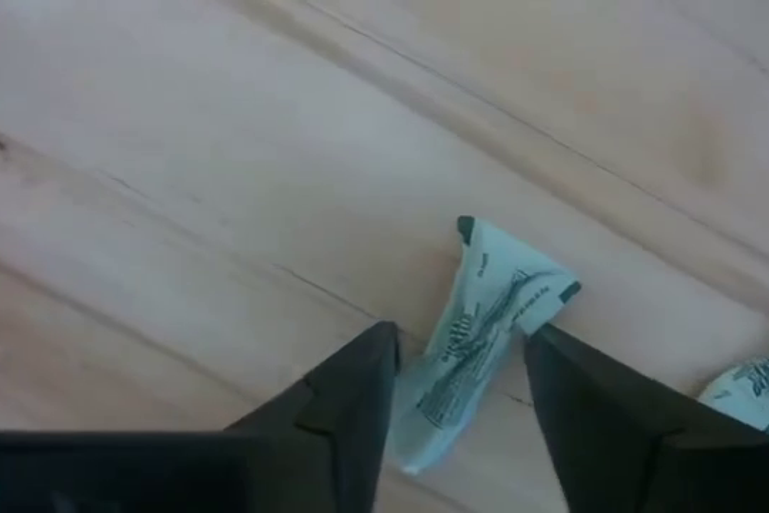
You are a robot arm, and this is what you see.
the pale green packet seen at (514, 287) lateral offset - right by 1 centimetre
